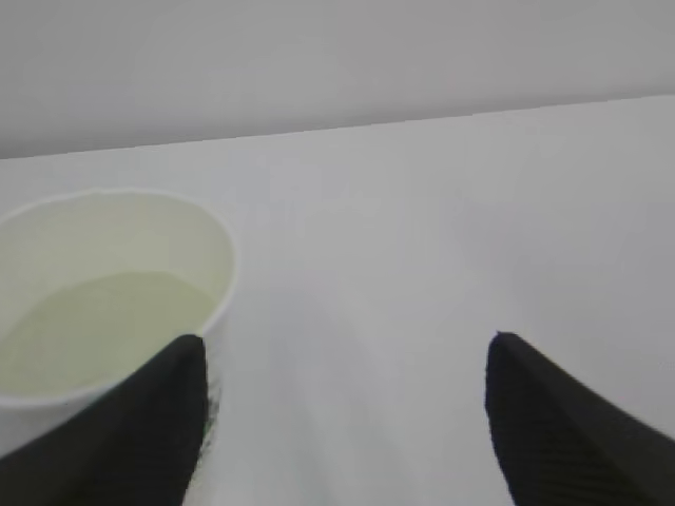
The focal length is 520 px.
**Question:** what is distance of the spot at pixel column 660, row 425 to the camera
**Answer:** 25.1 cm

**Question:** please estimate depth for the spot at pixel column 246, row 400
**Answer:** 24.9 cm

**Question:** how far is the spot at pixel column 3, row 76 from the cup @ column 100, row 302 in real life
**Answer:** 29.9 cm

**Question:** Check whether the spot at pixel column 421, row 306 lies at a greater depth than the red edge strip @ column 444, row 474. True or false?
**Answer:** not in this picture

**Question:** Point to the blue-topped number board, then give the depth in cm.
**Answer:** no blue-topped number board in this image

